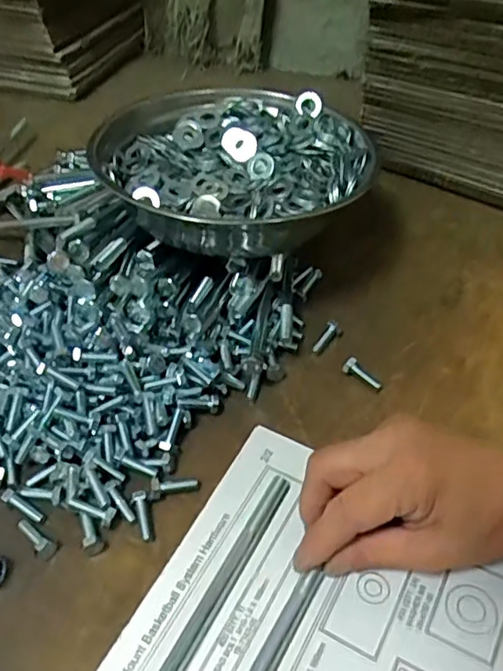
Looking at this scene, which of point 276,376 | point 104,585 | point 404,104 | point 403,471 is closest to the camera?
point 403,471

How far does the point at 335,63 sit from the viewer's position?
772 mm

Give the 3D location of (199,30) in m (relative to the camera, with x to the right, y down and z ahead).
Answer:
(-0.067, -0.391, 0.786)

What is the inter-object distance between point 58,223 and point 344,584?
398 millimetres

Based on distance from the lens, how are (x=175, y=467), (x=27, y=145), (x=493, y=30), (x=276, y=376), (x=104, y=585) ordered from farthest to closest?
(x=27, y=145) > (x=493, y=30) > (x=276, y=376) > (x=175, y=467) > (x=104, y=585)

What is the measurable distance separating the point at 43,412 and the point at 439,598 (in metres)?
0.273

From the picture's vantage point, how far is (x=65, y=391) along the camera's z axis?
0.406m

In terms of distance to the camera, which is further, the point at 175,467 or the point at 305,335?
the point at 305,335

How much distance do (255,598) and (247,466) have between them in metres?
0.079

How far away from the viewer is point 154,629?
298 mm

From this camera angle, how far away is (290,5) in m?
0.757

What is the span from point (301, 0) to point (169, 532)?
66.3 centimetres

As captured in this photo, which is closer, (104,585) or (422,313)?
(104,585)

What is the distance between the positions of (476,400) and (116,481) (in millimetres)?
255

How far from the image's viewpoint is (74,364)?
1.361 feet

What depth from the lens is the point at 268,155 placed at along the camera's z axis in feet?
1.625

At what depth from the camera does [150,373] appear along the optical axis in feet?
1.381

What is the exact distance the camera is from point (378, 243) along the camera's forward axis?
21.36 inches

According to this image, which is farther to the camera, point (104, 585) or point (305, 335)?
point (305, 335)

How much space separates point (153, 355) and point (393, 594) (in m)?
0.223

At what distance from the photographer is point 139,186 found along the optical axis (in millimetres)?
469

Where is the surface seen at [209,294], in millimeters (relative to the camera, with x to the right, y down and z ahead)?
(-34, -33, 485)

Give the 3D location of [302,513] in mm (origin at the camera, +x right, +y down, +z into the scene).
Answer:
(28, 96, 319)
